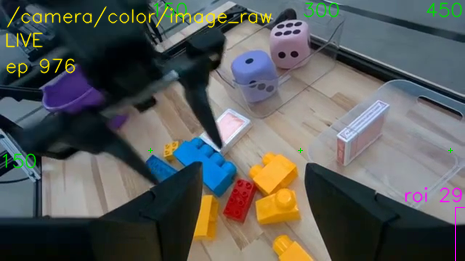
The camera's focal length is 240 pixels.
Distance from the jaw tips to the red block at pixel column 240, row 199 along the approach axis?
22.2 cm
